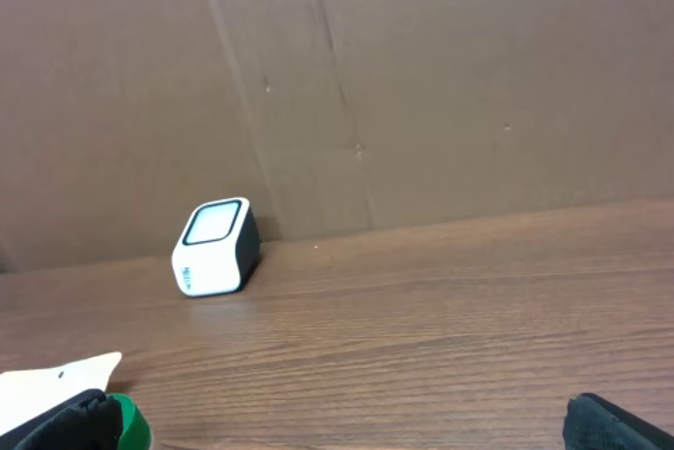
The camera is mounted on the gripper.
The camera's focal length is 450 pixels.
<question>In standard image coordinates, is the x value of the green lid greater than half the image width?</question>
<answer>no</answer>
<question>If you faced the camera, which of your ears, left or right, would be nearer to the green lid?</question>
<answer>right</answer>
